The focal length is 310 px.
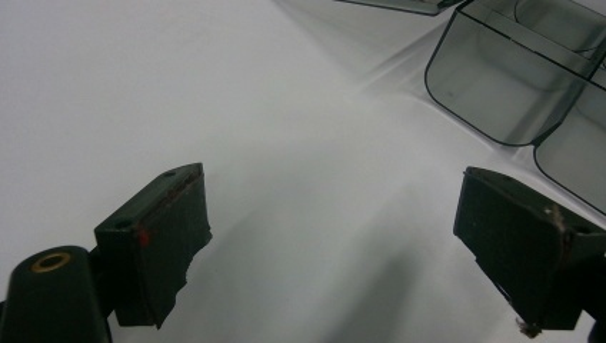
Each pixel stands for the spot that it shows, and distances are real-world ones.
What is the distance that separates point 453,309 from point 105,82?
0.175 meters

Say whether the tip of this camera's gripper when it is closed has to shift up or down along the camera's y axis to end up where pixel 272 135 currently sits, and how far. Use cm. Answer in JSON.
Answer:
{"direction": "up", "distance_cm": 2.4}

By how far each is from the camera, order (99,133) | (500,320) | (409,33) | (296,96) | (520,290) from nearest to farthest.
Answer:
(520,290) → (500,320) → (99,133) → (296,96) → (409,33)

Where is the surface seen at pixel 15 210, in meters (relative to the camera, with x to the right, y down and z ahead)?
(-0.101, 0.014, 0.108)

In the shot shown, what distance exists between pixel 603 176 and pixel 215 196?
0.535ft

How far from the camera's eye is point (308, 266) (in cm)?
10.9

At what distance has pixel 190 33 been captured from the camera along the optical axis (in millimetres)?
171

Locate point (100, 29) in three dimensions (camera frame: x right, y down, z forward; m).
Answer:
(-0.109, -0.077, 0.166)

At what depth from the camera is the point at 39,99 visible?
5.34 inches

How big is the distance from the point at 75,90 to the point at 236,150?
8.1 cm

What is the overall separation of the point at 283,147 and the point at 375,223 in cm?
5.0

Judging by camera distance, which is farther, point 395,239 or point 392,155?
point 392,155

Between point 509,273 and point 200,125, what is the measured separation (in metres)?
0.123

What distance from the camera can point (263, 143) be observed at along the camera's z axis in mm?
136

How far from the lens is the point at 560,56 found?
19.8 centimetres

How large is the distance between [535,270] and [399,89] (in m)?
0.118

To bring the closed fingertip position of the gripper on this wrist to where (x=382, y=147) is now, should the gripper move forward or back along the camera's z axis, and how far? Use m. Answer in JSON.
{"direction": "forward", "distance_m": 0.028}

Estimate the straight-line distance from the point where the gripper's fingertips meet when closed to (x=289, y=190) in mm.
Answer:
19

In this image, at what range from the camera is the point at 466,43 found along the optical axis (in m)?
0.133

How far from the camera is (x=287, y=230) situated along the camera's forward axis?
115mm

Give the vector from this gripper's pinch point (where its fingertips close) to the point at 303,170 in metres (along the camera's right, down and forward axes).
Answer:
(-0.009, -0.008, 0.017)

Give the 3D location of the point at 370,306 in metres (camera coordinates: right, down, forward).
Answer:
(0.023, 0.045, 0.104)

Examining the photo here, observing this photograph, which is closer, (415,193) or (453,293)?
(453,293)

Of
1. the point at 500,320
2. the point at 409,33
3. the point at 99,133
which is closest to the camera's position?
the point at 500,320

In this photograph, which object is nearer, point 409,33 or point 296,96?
point 296,96

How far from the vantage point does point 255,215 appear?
4.61 inches

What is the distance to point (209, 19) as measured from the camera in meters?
0.181
